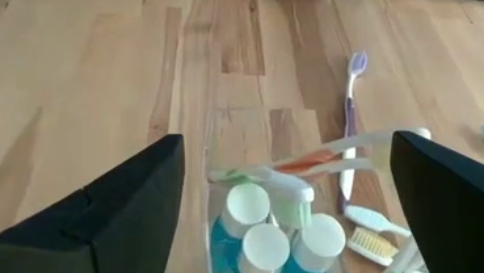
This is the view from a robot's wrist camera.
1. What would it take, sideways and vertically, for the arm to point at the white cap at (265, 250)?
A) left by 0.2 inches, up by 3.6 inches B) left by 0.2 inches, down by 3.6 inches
B
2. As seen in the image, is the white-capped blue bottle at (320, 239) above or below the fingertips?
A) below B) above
A
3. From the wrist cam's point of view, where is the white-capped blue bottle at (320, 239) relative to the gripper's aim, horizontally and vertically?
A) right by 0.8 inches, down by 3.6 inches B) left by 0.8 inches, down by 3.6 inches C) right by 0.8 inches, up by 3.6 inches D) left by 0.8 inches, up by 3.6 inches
A
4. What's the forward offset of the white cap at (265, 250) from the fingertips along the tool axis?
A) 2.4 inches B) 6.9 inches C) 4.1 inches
A
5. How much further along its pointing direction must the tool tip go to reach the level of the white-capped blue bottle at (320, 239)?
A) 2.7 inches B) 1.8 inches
A
